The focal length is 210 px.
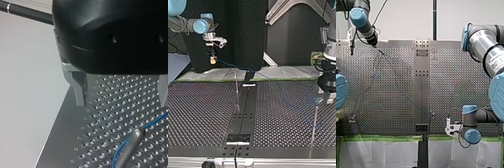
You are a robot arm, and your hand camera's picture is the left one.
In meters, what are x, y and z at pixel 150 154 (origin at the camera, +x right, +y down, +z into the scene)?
(0.112, 0.121, 0.350)

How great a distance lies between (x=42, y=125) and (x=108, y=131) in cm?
11.3

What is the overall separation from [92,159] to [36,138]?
97 mm

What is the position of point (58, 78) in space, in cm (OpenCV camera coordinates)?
(-5.3, -1.1, 45.7)

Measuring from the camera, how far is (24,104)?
1.311 feet

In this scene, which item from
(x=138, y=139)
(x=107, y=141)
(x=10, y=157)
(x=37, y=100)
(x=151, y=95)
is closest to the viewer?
(x=138, y=139)

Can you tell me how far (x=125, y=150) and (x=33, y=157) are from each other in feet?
0.542

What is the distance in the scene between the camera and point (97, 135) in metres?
0.365

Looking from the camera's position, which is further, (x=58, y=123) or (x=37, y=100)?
(x=37, y=100)

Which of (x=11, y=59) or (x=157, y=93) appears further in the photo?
(x=11, y=59)

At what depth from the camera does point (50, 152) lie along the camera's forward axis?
1.109ft

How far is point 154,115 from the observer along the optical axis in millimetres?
407

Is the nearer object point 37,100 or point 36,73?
point 37,100

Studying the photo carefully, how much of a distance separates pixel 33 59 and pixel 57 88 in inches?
3.77

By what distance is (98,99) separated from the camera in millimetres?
420

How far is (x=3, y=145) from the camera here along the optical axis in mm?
339

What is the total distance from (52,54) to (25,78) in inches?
3.57

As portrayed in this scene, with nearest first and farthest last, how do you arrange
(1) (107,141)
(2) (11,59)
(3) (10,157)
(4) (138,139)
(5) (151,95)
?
1. (4) (138,139)
2. (3) (10,157)
3. (1) (107,141)
4. (5) (151,95)
5. (2) (11,59)

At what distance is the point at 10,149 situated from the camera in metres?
0.336

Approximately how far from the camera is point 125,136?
0.368 m

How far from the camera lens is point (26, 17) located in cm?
65.7

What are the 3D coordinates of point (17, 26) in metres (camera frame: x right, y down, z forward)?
(-0.162, -0.141, 0.556)

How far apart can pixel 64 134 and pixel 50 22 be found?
0.388m
